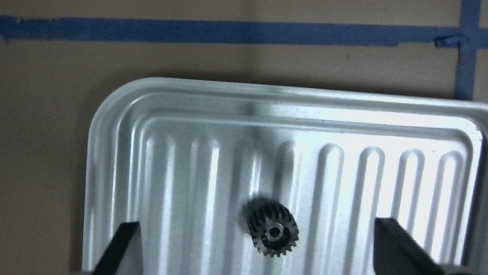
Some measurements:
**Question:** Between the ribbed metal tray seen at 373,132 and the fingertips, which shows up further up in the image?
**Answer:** the ribbed metal tray seen at 373,132

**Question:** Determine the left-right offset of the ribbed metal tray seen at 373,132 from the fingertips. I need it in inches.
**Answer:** 2.2 in to the right

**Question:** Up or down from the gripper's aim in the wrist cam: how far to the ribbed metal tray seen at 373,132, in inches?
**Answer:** 1.5 in up

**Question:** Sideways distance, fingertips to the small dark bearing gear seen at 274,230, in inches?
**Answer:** 0.4 in to the right

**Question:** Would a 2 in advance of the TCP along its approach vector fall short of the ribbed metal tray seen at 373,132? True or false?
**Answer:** false

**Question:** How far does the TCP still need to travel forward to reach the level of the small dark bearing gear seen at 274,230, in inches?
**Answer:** 0.5 in

